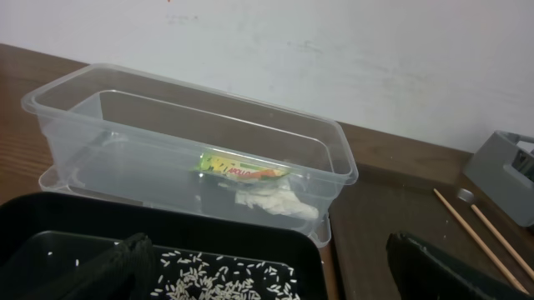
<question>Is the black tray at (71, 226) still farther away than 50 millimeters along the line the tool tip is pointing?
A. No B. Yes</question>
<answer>B. Yes</answer>
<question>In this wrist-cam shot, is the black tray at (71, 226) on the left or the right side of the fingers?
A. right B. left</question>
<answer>B. left</answer>
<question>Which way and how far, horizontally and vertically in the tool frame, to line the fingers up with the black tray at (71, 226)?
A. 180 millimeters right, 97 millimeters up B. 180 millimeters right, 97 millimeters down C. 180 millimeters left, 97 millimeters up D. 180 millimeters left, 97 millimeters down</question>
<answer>D. 180 millimeters left, 97 millimeters down</answer>
